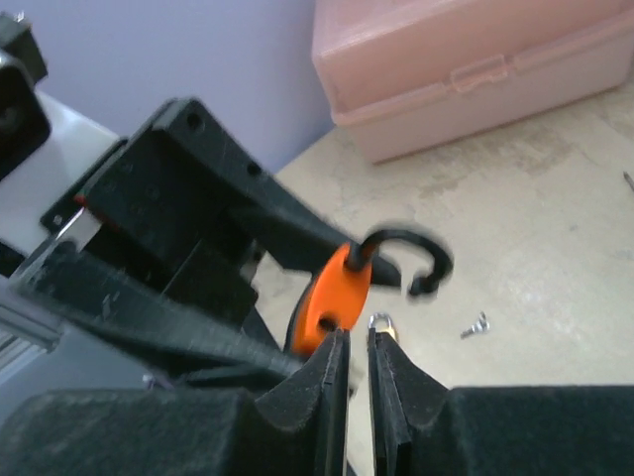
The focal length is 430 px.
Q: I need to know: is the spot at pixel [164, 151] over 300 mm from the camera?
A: no
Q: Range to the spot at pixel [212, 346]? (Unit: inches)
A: 6.5 in
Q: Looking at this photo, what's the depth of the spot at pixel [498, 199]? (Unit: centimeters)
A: 55.4 cm
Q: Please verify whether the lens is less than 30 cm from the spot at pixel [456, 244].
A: no
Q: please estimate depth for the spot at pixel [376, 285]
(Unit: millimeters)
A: 197 mm
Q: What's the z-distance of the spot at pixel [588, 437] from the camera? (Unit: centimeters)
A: 2.9 cm
